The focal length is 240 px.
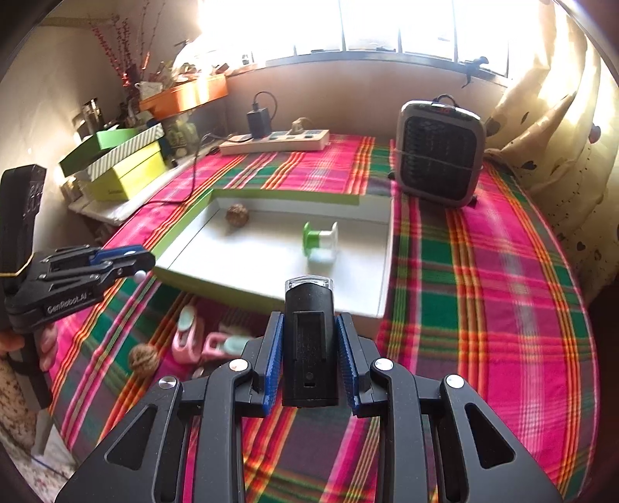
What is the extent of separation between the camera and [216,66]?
472 mm

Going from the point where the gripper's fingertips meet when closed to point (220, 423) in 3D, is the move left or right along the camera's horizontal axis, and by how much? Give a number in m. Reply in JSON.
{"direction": "left", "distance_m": 0.025}

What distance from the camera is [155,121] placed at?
505 millimetres

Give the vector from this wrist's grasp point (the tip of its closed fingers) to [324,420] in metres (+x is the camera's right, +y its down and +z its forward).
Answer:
(0.010, 0.073, 0.005)

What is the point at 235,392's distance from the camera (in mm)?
67

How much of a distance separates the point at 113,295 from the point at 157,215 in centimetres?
17.0

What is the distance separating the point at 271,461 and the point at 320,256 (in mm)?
188

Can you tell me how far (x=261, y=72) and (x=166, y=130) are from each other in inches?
13.11

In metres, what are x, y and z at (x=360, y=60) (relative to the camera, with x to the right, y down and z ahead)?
(0.126, -0.479, 0.412)

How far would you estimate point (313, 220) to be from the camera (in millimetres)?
276

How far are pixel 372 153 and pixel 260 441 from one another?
46.9cm

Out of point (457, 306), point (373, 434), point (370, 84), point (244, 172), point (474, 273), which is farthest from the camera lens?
point (370, 84)

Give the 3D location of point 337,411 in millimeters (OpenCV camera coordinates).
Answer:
(20, 104, 138)

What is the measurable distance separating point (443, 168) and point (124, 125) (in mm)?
1052

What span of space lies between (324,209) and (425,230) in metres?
0.12

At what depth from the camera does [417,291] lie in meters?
0.20

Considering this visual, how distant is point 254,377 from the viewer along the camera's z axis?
73mm

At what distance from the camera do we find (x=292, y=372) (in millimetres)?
96

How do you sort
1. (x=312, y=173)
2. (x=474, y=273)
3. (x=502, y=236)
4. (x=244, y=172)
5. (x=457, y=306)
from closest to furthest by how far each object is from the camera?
1. (x=457, y=306)
2. (x=474, y=273)
3. (x=502, y=236)
4. (x=312, y=173)
5. (x=244, y=172)

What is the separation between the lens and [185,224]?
0.27 metres

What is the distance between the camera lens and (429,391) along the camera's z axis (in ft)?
0.21

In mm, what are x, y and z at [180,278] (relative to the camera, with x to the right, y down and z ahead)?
(-121, 18, 204)

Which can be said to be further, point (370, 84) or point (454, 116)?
point (370, 84)

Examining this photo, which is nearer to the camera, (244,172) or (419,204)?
(419,204)

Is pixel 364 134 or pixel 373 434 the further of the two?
pixel 364 134

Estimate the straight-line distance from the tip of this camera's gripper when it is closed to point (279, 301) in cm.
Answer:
4.0

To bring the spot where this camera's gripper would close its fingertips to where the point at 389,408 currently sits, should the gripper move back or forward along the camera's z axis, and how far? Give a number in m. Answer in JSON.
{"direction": "back", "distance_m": 0.072}
